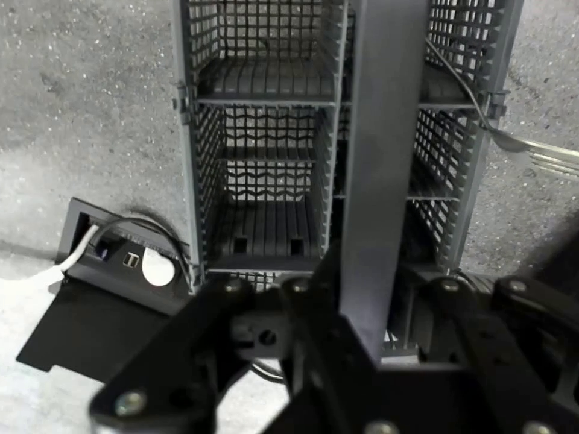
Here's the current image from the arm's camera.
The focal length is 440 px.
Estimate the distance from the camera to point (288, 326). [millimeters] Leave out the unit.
106
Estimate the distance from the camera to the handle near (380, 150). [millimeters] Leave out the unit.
128
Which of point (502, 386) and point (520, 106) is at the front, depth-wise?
point (502, 386)
